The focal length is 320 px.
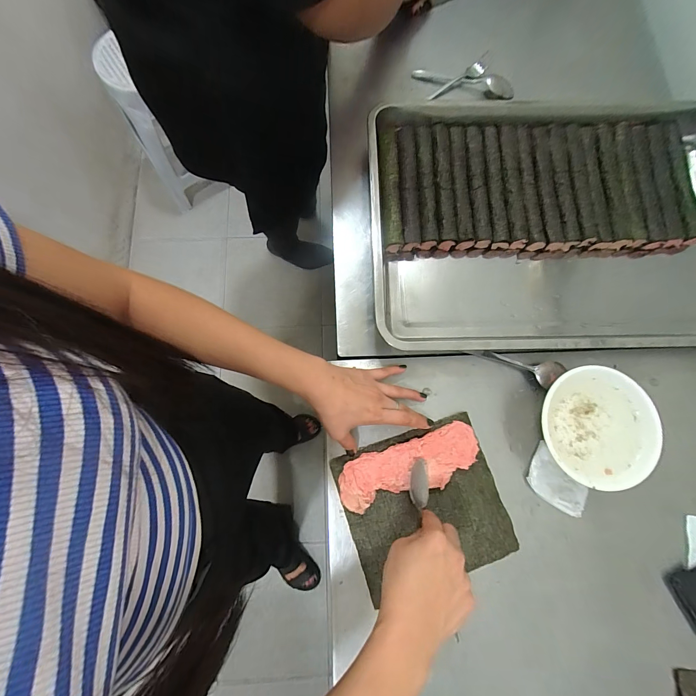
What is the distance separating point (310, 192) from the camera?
0.814 meters

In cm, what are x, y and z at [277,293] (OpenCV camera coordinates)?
(-29.2, -22.9, 132.9)

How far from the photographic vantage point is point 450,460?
15.90 inches

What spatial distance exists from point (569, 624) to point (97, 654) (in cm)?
48.8

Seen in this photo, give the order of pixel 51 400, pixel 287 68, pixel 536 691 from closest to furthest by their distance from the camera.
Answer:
pixel 51 400 < pixel 536 691 < pixel 287 68

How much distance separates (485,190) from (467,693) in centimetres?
64.1

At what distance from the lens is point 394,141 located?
47.7 cm

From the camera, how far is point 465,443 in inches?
16.16

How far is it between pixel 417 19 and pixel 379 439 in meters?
0.698

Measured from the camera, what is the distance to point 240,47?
1.569 ft

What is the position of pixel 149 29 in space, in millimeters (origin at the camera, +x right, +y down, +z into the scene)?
(-258, -414, 413)

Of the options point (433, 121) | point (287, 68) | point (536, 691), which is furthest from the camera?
point (287, 68)

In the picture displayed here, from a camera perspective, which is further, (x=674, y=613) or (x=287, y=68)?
(x=287, y=68)

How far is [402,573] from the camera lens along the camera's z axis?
10.85 inches

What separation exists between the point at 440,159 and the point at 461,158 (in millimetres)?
33

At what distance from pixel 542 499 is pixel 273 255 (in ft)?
3.863

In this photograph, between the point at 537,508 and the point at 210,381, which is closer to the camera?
the point at 537,508

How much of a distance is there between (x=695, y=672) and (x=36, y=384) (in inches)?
27.26

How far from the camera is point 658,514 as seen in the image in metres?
0.412

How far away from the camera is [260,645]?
104.2 cm

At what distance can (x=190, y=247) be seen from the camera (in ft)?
4.417

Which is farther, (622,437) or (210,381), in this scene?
(210,381)

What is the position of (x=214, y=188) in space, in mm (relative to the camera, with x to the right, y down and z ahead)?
(-510, -610, 1217)
